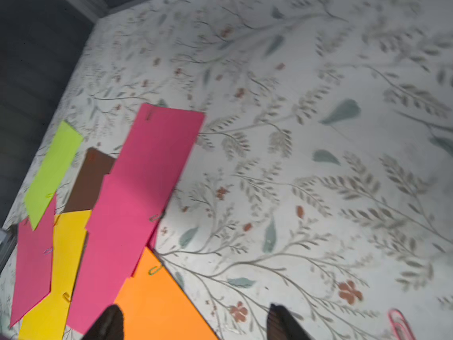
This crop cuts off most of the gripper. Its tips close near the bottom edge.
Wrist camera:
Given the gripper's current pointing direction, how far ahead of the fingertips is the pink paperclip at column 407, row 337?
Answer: Roughly 4.0 centimetres.
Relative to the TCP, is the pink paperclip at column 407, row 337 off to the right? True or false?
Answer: True.
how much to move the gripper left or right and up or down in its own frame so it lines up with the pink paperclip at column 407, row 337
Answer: Right 12.5 centimetres and down 6.8 centimetres.
